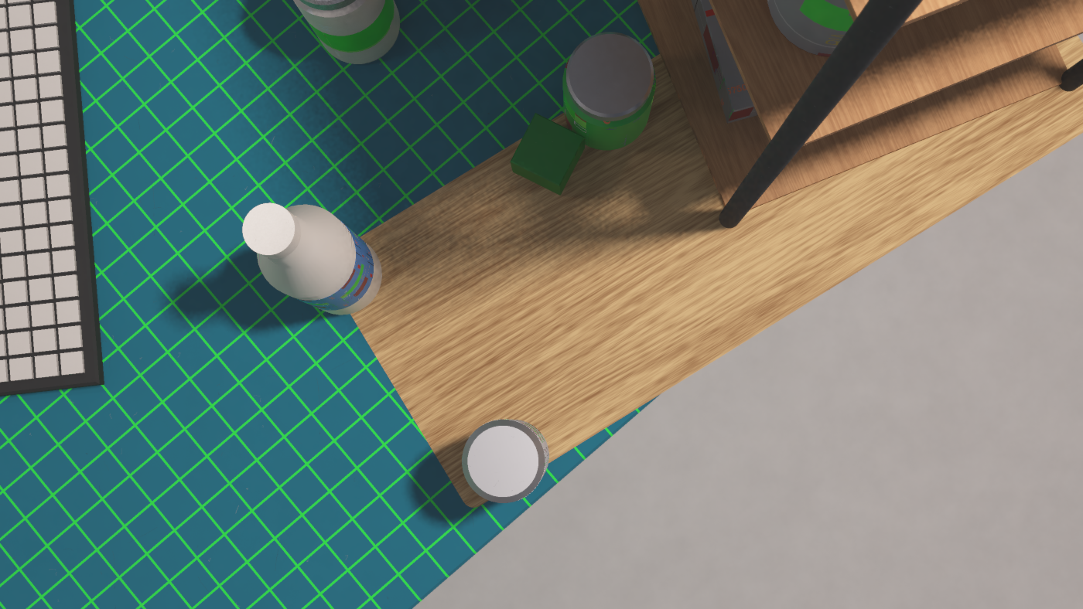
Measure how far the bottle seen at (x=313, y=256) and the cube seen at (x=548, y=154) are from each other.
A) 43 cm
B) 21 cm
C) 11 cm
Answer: B) 21 cm
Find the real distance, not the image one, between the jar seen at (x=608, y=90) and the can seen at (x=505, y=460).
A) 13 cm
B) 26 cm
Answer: B) 26 cm
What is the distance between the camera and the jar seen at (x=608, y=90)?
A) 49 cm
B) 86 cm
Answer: B) 86 cm
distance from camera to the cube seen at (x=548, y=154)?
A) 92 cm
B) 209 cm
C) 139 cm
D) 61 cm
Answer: A) 92 cm
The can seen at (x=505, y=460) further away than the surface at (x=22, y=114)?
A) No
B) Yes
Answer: A) No
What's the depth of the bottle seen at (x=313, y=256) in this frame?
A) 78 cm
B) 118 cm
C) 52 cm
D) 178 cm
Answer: A) 78 cm
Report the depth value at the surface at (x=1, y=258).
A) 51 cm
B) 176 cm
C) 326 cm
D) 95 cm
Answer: D) 95 cm
